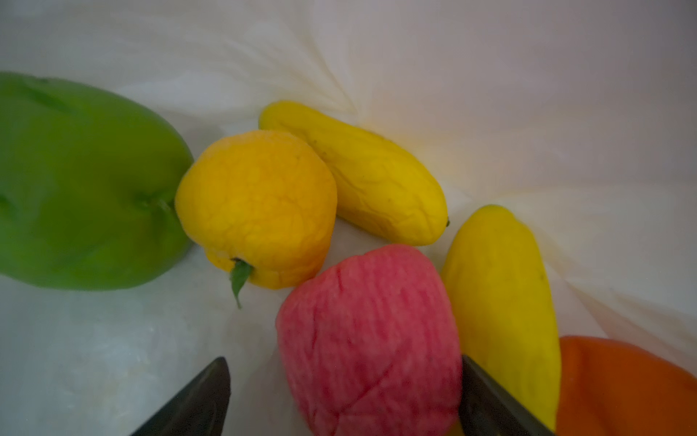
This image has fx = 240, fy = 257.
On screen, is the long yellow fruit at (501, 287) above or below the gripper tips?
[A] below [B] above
B
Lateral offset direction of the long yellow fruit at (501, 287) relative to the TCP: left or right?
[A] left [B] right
B
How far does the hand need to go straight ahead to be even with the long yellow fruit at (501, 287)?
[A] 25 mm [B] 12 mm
A
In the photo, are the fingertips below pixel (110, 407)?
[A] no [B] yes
A
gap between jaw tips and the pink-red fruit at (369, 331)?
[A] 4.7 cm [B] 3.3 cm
B
